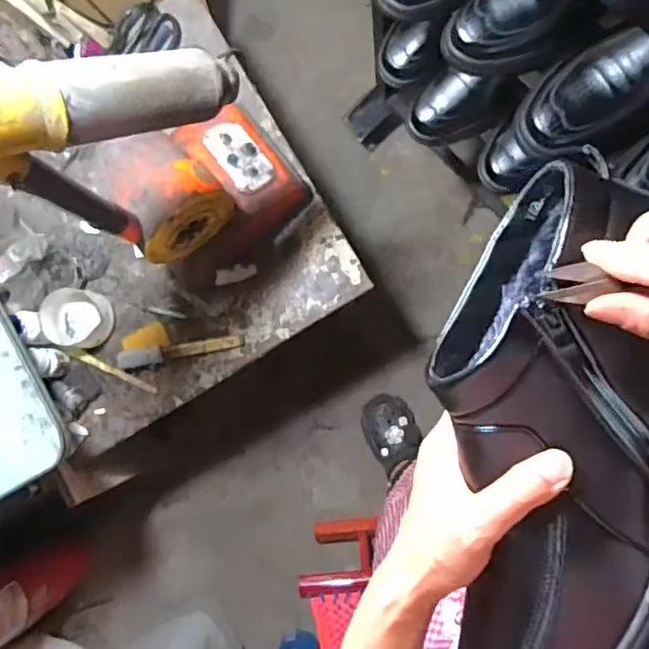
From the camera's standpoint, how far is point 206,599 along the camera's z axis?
130.5cm

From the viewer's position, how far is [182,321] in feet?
3.034

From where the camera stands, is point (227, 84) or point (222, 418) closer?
point (227, 84)

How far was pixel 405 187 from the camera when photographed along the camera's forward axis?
4.227ft

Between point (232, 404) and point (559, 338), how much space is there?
1055 mm

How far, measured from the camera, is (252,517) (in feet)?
4.267

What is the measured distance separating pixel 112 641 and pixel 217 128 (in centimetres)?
111.7

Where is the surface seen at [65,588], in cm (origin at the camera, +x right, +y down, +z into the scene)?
(-53.7, 54.7, 121.2)

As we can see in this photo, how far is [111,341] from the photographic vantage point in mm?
916

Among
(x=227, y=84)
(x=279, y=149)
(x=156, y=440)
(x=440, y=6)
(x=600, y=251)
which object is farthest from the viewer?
(x=156, y=440)

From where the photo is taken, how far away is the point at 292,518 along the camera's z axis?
129.1 cm

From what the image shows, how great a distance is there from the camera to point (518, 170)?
867 mm

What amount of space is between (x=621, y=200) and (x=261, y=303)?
2.255 feet

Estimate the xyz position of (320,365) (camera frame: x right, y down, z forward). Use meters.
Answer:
(-0.010, 0.090, 1.295)

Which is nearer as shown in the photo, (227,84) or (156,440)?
(227,84)

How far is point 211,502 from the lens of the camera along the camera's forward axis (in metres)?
1.304

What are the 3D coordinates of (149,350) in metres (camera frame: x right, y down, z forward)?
(-0.265, 0.039, 0.885)

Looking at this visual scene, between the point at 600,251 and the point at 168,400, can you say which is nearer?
the point at 600,251

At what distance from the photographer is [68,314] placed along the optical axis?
3.050 feet

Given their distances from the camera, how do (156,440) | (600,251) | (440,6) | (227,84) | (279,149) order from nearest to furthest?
(600,251) → (227,84) → (440,6) → (279,149) → (156,440)

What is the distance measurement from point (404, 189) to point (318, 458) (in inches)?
24.52

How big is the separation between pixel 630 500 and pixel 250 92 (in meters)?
0.818

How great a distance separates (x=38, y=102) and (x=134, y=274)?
1.732ft
